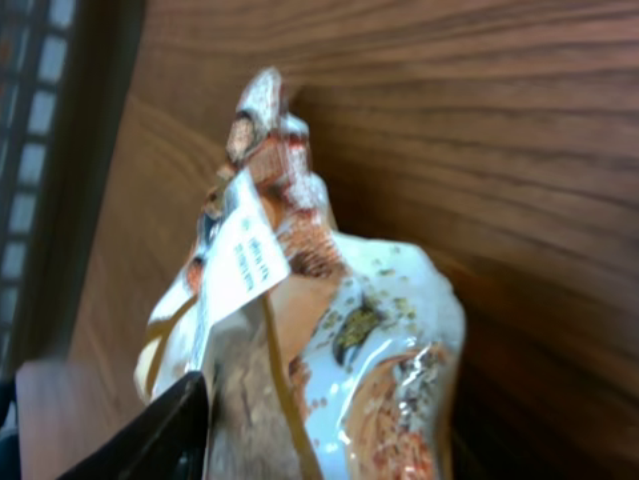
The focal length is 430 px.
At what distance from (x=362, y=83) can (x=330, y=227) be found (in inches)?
2.43

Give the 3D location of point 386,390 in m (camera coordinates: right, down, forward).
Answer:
(0.010, 0.023, 0.066)

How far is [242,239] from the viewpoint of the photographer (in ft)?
0.326

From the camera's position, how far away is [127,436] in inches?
2.53

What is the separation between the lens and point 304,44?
0.510 ft

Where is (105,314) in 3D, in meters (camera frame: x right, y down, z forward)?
(-0.148, 0.051, 0.294)

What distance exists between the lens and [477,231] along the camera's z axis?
9.6 cm

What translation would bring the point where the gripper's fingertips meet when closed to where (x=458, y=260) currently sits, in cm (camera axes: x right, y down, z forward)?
(3.5, -3.0, 0.4)

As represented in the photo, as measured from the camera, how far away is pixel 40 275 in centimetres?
32.5

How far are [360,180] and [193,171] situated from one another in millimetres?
115

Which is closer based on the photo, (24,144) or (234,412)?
(234,412)

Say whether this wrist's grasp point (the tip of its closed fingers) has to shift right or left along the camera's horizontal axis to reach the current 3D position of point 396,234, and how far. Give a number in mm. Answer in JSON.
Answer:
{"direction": "right", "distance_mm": 23}

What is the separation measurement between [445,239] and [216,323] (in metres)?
0.056

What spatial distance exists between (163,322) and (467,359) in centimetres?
11.1

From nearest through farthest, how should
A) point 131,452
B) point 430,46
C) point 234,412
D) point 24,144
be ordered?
1. point 131,452
2. point 234,412
3. point 430,46
4. point 24,144

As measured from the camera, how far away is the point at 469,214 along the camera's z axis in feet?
0.323

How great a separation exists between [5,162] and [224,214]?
10.08 inches

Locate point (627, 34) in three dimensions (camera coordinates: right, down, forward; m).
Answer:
(0.056, -0.037, 0.079)

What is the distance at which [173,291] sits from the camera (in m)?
0.155

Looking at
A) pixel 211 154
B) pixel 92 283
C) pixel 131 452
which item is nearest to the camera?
pixel 131 452

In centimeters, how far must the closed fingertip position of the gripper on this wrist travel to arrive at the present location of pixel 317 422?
2.9

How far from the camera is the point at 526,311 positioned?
0.086m

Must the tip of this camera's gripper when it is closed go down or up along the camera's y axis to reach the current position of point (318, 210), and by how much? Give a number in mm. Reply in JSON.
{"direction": "up", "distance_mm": 41}

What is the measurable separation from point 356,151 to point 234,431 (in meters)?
0.082

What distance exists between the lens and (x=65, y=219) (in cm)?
32.6

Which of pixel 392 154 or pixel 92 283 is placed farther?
pixel 92 283
